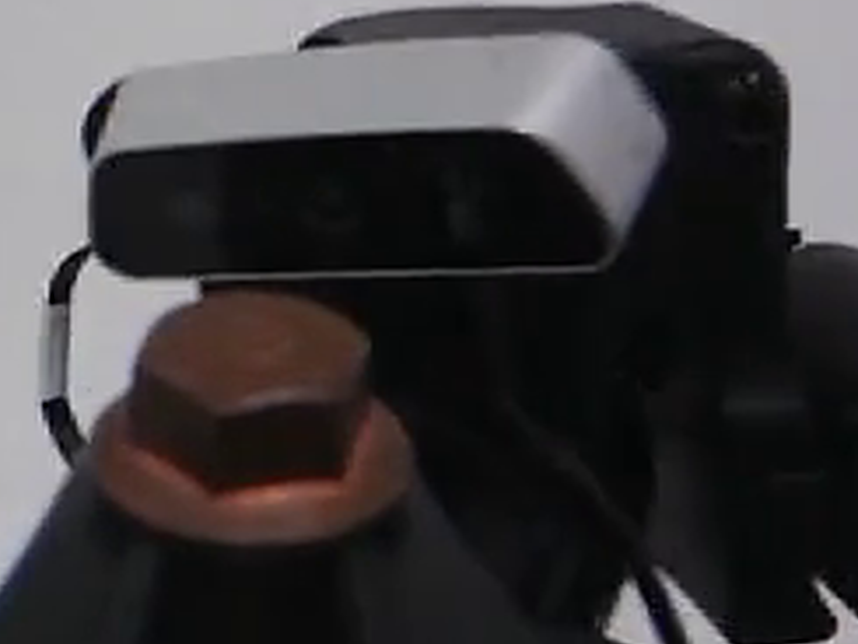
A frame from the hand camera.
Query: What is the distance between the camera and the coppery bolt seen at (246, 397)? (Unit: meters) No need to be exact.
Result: about 0.09 metres
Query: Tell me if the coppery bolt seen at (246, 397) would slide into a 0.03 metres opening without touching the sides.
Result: yes
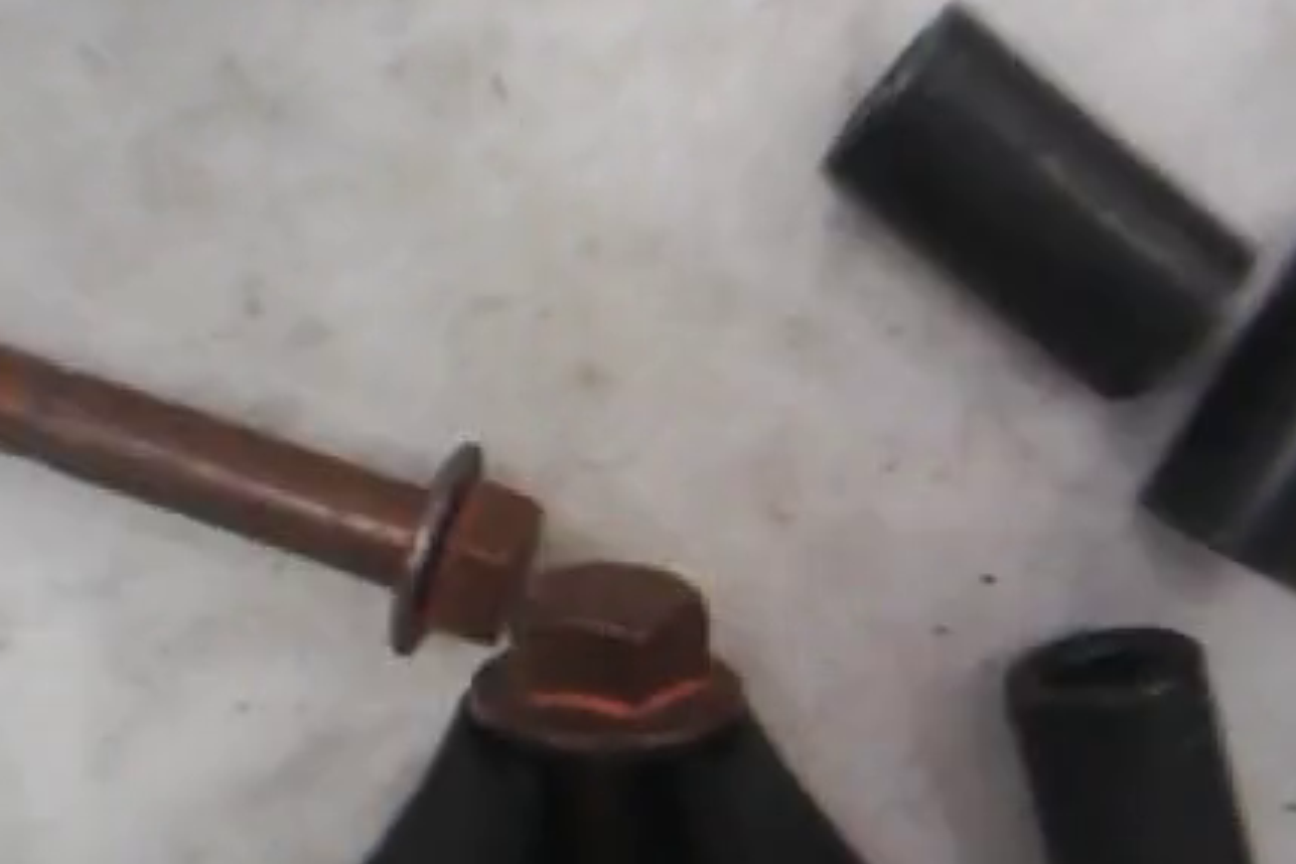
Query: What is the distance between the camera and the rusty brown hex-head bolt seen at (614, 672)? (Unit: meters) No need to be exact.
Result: about 0.10 metres
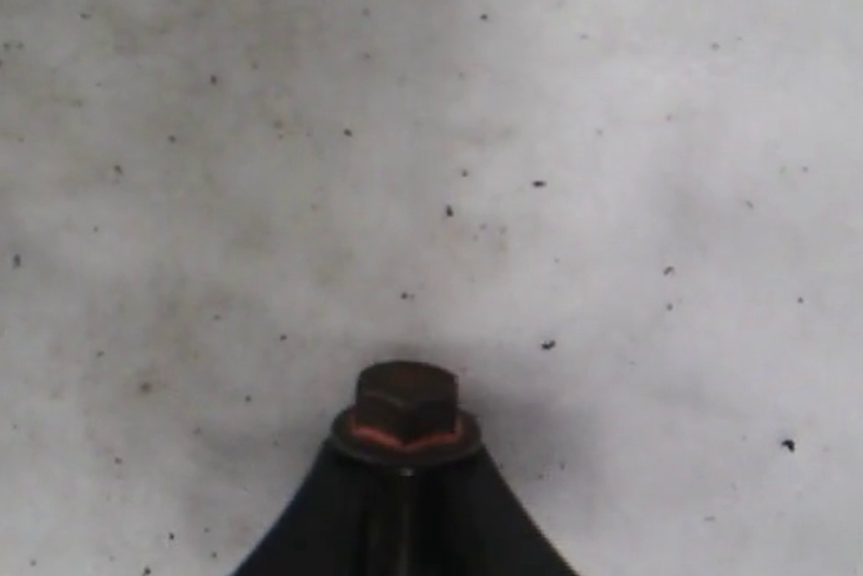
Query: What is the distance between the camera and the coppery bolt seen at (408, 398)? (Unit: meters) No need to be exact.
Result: about 0.11 metres
